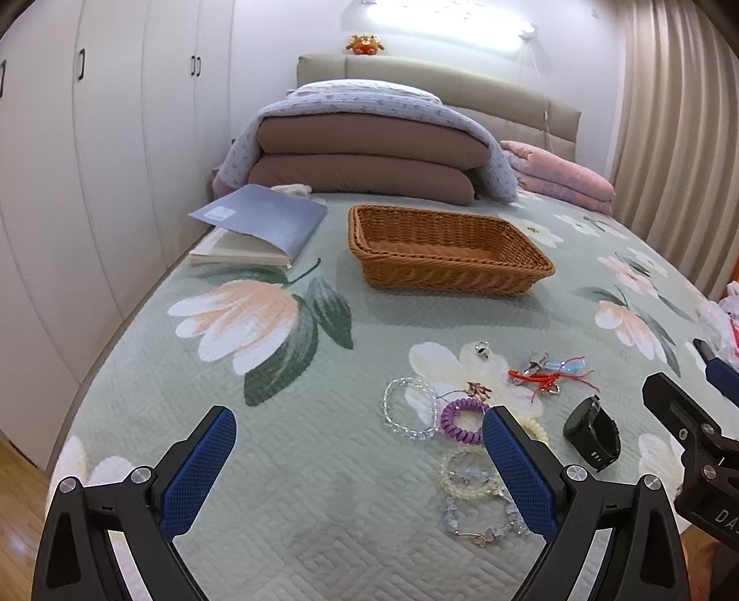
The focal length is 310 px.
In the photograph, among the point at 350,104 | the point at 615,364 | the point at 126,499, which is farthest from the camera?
the point at 350,104

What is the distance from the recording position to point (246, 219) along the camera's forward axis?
0.451m

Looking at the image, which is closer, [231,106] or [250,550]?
[250,550]

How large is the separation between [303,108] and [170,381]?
695mm

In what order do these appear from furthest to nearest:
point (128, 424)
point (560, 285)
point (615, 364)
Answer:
point (560, 285), point (615, 364), point (128, 424)

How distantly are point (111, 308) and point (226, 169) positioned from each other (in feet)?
2.366

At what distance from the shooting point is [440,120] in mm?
708

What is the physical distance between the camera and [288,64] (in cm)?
152.1

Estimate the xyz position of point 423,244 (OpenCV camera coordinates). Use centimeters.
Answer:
(9.0, -9.4, 50.6)

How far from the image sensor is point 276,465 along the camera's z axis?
196mm

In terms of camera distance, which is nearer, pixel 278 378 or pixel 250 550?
pixel 250 550

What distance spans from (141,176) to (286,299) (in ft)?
3.852

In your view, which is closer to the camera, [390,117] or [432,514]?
[432,514]

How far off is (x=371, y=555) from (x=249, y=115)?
227.0cm

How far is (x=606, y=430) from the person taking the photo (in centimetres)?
21.8

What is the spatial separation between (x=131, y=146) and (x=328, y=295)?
3.926ft

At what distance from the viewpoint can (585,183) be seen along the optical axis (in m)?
1.199

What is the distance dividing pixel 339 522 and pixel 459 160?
853mm

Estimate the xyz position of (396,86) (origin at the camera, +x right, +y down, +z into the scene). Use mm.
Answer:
(132, -995, 1169)

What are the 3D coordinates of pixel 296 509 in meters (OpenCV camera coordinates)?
(-0.050, 0.142, 0.170)

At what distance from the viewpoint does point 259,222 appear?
457 mm

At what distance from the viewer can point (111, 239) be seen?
83.8 centimetres

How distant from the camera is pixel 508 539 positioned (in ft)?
0.505
